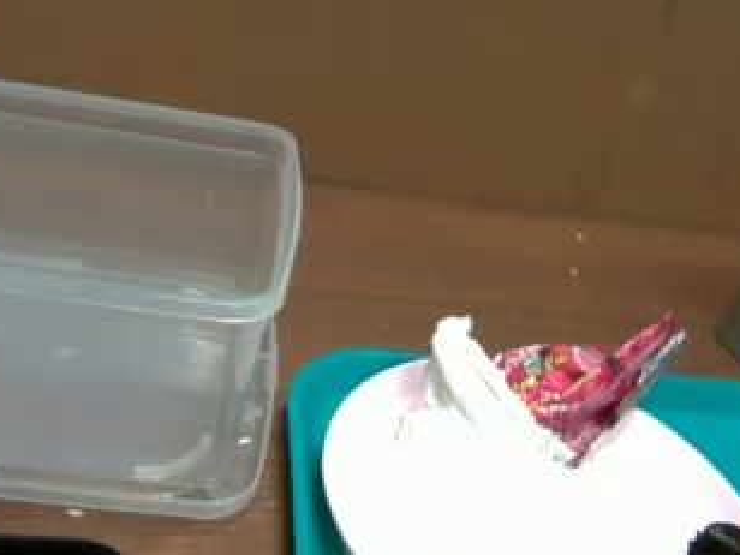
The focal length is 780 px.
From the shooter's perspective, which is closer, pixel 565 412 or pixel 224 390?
pixel 224 390

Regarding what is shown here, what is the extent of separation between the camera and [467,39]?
0.581m

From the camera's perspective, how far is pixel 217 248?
1.422ft

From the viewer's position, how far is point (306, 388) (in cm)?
37.4

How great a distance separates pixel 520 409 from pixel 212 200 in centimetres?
19.7

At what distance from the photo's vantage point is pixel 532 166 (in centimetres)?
64.2

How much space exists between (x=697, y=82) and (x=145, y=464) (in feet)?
1.716

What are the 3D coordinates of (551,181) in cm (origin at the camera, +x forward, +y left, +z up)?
(65.2, -14.7, 7.9)

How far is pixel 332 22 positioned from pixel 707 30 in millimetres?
284

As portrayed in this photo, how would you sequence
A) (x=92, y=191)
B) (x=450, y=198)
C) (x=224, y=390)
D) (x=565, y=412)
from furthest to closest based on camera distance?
(x=450, y=198) → (x=92, y=191) → (x=565, y=412) → (x=224, y=390)

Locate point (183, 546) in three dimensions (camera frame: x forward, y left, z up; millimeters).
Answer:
(294, 71, -103)

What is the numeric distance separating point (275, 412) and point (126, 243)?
0.138 metres

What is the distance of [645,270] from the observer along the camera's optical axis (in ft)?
1.967

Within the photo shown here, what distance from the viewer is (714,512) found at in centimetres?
34.8

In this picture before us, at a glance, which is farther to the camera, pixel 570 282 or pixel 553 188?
pixel 553 188

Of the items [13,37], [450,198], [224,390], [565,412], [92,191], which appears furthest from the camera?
[450,198]

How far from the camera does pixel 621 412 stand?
0.370m

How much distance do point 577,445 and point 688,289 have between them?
0.281m

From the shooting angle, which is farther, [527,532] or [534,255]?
[534,255]

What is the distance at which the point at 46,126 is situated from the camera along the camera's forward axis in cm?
39.2

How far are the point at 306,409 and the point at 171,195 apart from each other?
0.462 ft

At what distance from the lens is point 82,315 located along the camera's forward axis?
252 mm

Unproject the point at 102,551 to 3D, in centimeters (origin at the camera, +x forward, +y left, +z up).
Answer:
(23.4, 8.2, -8.4)
